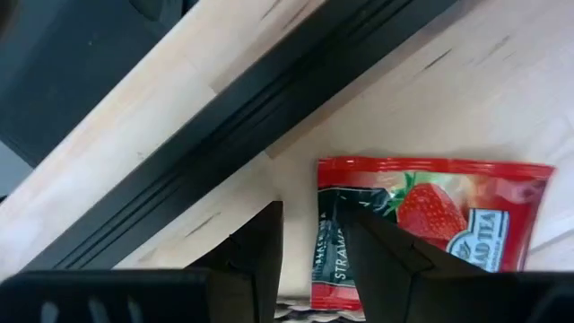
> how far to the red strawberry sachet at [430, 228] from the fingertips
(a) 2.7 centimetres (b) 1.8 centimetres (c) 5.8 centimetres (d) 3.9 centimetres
d
